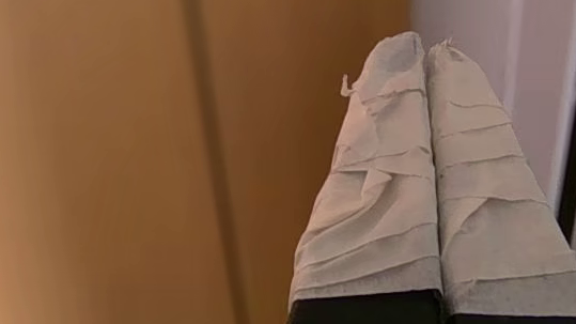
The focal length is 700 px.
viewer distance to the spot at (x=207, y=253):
0.700 metres.
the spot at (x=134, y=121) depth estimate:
0.625 metres.
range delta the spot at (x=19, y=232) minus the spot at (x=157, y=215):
0.110 metres.
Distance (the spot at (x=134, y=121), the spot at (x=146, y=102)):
0.029 metres.
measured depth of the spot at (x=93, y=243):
0.761 metres.
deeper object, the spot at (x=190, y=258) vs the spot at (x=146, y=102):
The spot at (x=190, y=258).
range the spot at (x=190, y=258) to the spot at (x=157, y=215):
0.056 metres.
